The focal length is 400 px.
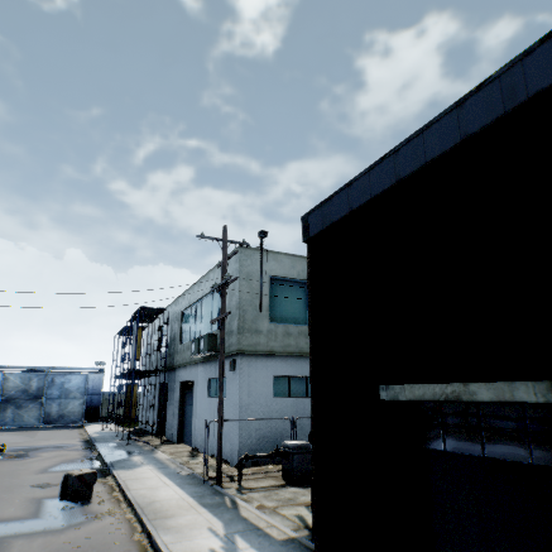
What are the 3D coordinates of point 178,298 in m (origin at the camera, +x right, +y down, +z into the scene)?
(-7.10, 1.73, 29.35)

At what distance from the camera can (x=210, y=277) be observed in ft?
75.5

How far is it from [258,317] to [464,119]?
610 inches

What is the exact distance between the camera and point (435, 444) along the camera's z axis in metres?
6.04

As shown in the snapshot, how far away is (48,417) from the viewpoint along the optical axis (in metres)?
43.1

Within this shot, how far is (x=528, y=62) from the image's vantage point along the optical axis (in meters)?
3.51

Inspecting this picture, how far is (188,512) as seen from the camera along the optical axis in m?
10.8

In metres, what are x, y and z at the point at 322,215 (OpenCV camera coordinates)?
(0.70, -0.90, 6.15)

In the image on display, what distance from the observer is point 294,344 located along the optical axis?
19.4 metres

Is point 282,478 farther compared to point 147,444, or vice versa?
point 147,444

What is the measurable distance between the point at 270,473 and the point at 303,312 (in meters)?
7.63

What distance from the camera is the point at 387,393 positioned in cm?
634

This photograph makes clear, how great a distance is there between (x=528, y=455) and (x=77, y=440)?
32.4 m

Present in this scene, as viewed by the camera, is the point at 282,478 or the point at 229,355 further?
the point at 229,355

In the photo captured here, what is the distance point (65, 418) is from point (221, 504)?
131 ft

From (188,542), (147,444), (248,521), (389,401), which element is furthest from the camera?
(147,444)

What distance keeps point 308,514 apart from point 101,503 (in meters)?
6.74

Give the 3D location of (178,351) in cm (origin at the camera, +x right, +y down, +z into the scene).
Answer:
(-670, 527, 2755)

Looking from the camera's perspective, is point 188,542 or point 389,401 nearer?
point 389,401

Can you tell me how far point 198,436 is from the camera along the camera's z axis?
21974 millimetres

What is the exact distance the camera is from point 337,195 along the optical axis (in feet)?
19.2

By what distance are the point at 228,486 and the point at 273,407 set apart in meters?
4.91

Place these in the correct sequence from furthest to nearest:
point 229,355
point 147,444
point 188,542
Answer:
point 147,444 > point 229,355 > point 188,542
